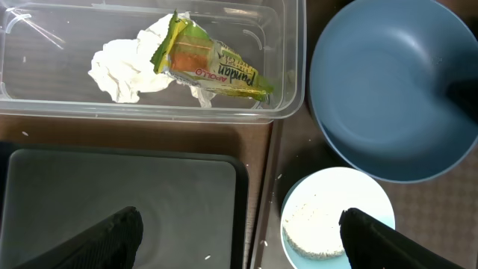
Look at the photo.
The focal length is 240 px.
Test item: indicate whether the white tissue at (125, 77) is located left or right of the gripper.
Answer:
left
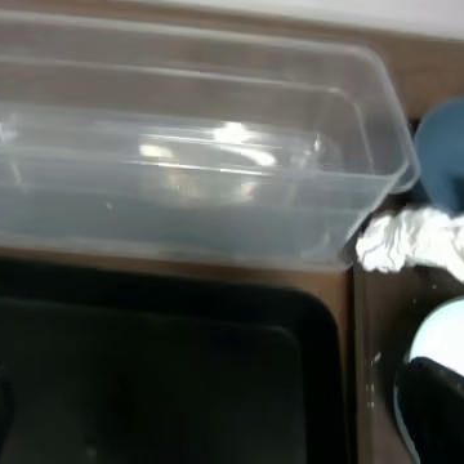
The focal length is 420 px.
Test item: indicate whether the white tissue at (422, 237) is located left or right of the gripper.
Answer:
right
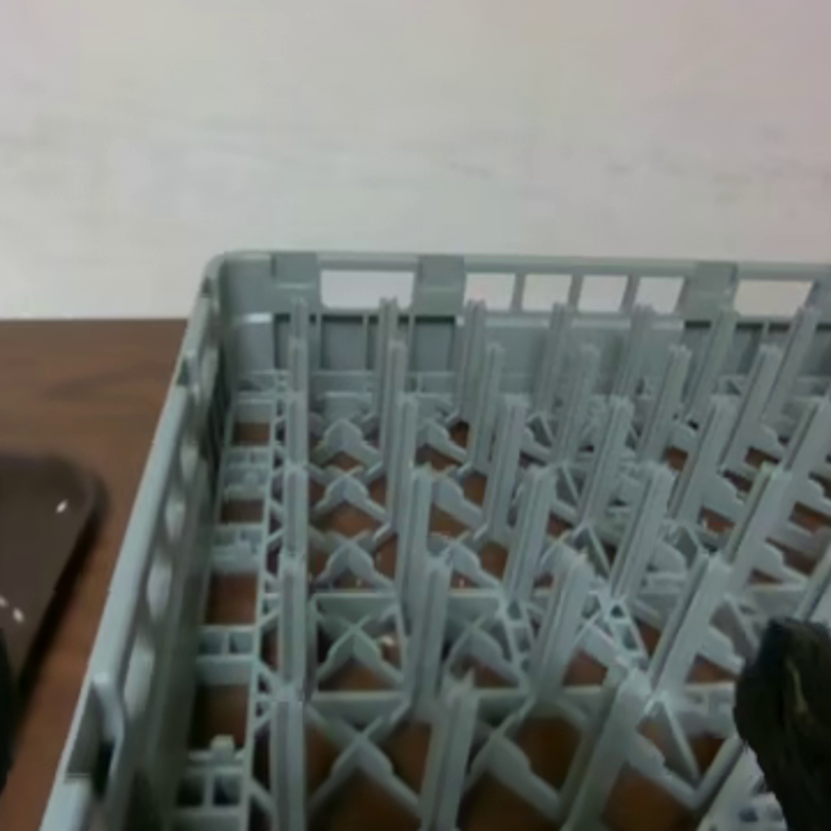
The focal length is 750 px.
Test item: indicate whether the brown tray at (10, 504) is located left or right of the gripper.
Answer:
left
